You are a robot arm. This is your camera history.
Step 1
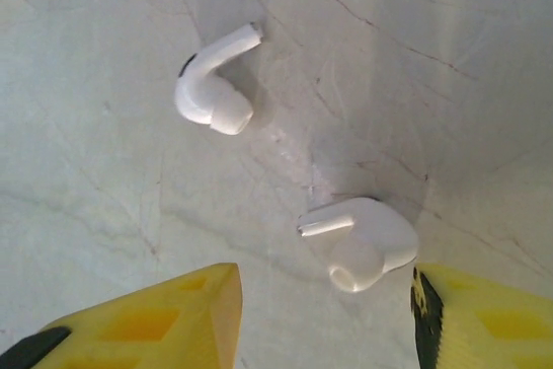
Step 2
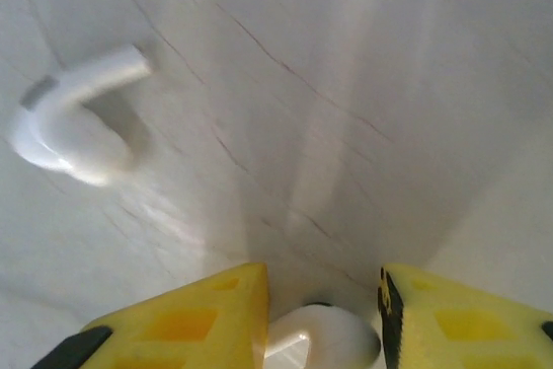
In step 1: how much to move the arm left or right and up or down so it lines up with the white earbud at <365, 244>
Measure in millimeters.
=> Right: 9 mm, up: 9 mm
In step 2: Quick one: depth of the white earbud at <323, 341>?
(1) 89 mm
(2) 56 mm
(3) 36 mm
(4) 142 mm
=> (1) 89 mm
